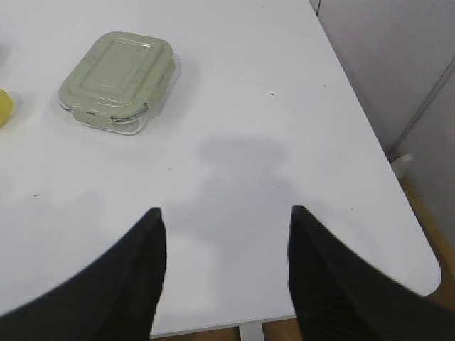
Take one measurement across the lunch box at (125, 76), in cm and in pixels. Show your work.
True size: about 14.1 cm
Opposite edges: (87, 125), (157, 38)
Apparent size = sqrt((157 - 87)^2 + (125 - 38)^2) = 112 px
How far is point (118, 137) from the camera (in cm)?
42.2
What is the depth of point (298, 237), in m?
0.103
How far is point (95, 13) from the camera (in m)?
0.573
